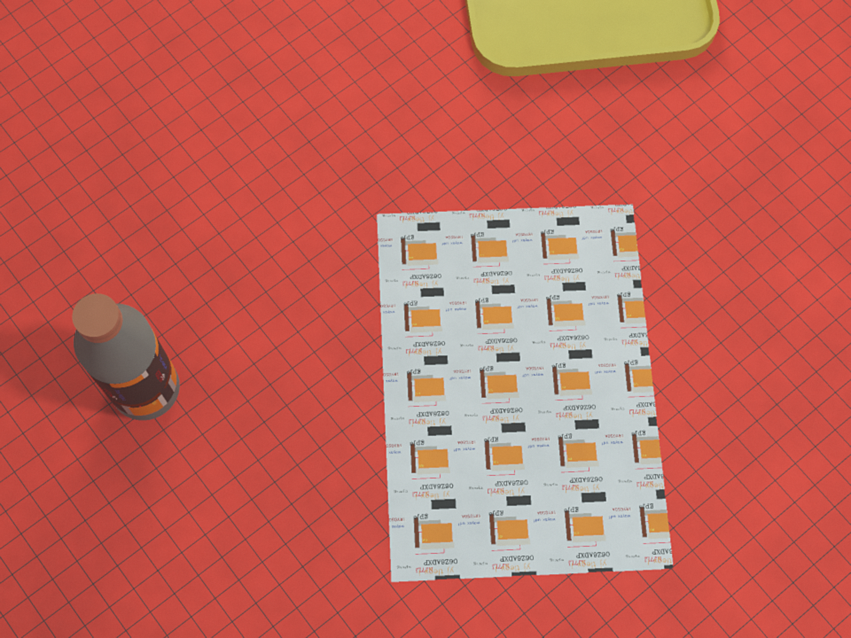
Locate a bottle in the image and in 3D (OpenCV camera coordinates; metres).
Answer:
(124,357), at (-0.203, 0.026, 0.861)

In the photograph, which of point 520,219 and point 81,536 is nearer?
point 81,536

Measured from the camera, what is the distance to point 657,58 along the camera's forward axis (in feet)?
3.566

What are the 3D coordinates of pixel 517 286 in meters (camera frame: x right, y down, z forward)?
(0.074, -0.026, 1.022)

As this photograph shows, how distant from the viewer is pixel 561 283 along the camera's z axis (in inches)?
40.29

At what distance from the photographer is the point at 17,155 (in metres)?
1.054

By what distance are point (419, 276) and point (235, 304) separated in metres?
0.149

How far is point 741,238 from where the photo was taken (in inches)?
40.90

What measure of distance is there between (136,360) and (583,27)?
491mm

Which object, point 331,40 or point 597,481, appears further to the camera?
point 331,40

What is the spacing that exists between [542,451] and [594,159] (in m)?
0.253

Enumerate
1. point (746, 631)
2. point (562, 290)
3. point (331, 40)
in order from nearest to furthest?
1. point (746, 631)
2. point (562, 290)
3. point (331, 40)

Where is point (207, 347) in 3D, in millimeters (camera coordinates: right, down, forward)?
(-171, 23, 1001)

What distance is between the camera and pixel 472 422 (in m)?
0.984

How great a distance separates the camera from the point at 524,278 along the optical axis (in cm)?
102.4

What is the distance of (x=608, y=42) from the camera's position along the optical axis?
109.4 centimetres

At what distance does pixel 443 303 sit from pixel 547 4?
0.290m

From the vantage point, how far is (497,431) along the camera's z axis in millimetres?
982
